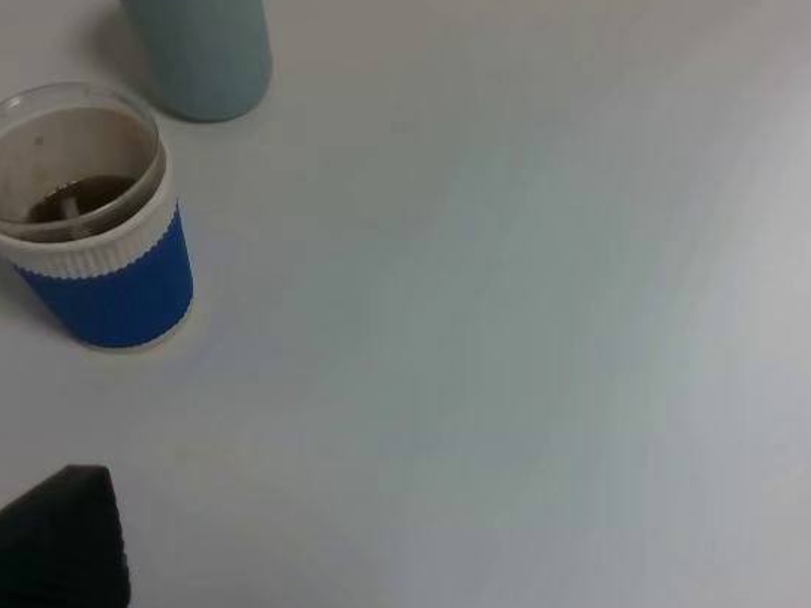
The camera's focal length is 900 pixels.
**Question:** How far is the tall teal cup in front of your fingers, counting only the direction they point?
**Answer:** 32.5 cm.

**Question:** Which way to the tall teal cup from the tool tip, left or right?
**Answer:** Left.

